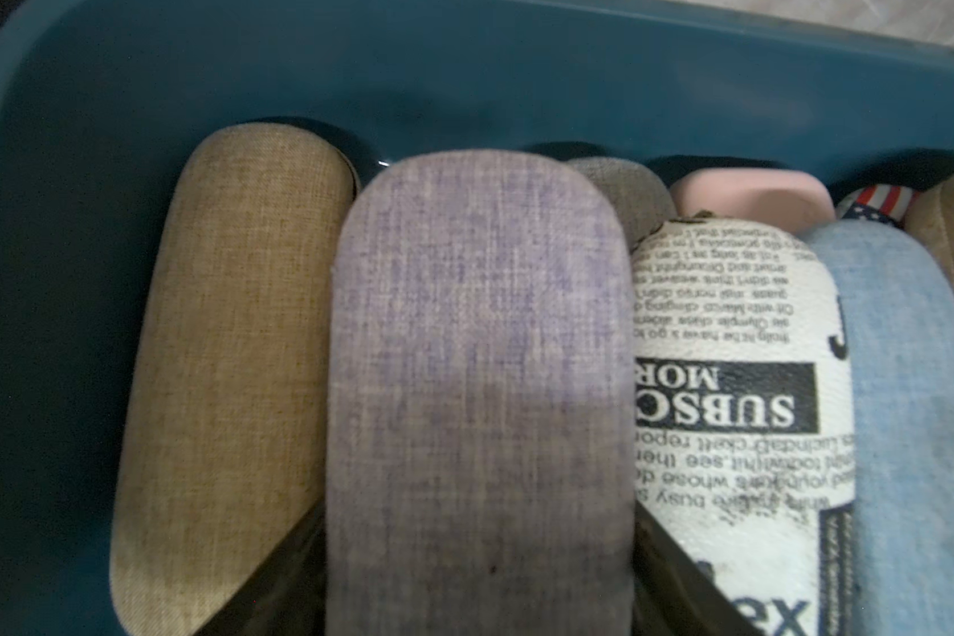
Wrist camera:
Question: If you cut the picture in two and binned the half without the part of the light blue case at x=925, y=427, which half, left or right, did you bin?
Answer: left

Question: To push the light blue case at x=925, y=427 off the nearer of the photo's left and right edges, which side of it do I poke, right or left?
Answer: left

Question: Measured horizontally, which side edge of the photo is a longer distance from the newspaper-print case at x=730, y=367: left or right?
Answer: left

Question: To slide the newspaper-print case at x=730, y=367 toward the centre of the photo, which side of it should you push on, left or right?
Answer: right

